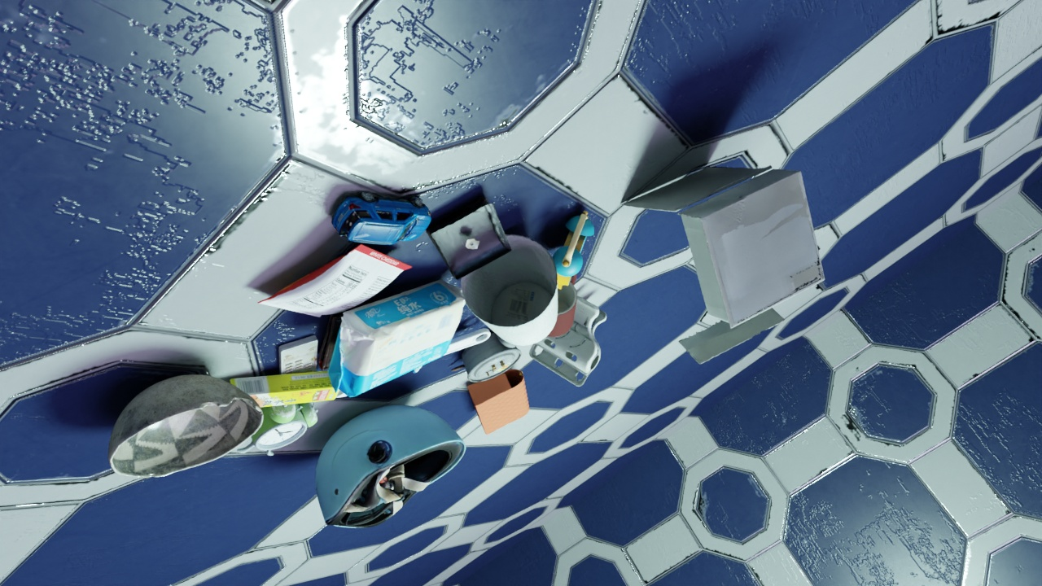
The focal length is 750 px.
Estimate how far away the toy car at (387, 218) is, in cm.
84.4
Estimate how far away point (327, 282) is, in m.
0.880
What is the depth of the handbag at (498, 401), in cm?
149.2
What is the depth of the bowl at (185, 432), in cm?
92.9
